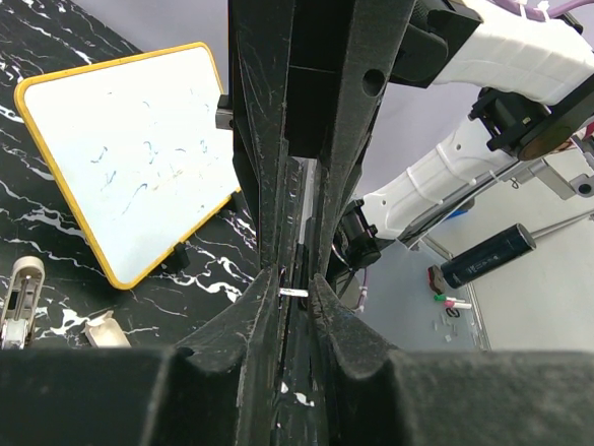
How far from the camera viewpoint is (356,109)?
0.477 ft

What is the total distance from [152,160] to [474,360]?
1.505ft

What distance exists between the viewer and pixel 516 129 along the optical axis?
0.43 metres

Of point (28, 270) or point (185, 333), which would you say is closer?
point (28, 270)

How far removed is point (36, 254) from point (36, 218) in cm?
4.3

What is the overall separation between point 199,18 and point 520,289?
2468mm

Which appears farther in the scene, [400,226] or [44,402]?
[400,226]

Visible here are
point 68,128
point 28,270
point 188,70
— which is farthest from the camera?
point 188,70

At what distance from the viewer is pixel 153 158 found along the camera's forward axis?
17.72 inches

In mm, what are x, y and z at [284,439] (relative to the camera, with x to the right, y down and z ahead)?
(-14, 253, 458)

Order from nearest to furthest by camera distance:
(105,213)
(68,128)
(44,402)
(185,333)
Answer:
(44,402)
(68,128)
(105,213)
(185,333)

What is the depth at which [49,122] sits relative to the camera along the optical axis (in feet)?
1.11

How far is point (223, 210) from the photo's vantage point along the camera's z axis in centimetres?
60.2

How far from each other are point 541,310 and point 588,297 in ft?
0.79

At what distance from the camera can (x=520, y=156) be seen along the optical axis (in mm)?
442

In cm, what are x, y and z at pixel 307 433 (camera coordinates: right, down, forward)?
(1.2, 25.9, 48.3)

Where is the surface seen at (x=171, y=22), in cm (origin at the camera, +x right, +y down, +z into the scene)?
(-22.0, -34.9, 69.6)

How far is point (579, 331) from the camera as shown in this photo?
2.06m

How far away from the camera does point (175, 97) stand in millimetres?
488

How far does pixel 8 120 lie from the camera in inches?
17.92

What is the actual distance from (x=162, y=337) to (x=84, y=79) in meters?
0.27

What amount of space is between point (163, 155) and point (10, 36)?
11.21 inches

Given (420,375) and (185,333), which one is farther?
(185,333)
